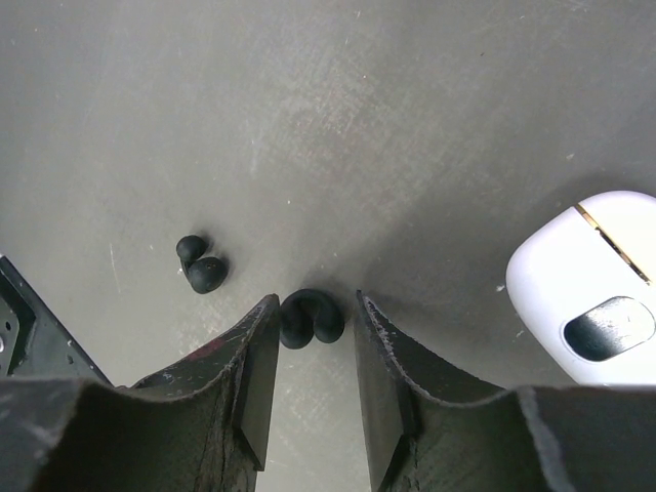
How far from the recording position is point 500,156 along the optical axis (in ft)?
0.396

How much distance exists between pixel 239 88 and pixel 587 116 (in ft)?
0.396

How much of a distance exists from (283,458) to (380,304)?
0.094 m

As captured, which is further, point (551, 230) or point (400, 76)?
point (400, 76)

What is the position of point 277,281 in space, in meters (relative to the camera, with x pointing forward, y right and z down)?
(0.168, -0.021, 0.013)

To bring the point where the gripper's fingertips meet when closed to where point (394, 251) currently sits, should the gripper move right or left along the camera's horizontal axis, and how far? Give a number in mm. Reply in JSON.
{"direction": "right", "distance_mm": 27}

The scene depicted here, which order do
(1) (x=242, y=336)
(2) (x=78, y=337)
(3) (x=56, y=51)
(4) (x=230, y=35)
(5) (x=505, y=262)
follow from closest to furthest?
(1) (x=242, y=336) < (5) (x=505, y=262) < (4) (x=230, y=35) < (3) (x=56, y=51) < (2) (x=78, y=337)

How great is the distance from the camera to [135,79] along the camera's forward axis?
0.184 m

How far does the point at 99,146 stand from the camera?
203mm

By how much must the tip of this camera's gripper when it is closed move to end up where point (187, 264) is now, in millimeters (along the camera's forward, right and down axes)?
(29, -59, -13)

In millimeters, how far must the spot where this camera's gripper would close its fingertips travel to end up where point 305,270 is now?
17

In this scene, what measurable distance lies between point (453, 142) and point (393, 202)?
0.090 ft

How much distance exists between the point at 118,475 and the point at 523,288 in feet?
0.333

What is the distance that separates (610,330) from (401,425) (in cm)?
6.5

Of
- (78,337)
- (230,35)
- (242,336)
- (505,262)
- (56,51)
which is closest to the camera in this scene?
(242,336)

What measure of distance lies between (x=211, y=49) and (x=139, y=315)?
0.454ft

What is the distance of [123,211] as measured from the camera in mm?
204

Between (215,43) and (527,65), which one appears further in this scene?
(215,43)

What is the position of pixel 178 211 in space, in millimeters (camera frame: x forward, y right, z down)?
(187, -69, -18)

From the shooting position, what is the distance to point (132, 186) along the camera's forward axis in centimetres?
19.8

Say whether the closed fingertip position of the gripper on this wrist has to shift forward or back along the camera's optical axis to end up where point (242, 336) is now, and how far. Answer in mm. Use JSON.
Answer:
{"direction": "back", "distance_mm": 48}

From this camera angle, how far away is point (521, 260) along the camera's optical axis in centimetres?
10.9

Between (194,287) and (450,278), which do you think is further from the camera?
(194,287)

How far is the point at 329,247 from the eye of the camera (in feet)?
0.503

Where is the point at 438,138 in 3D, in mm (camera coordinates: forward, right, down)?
(128, 35, -35)

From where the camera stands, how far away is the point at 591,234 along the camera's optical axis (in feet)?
0.316

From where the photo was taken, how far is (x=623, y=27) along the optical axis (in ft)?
0.335
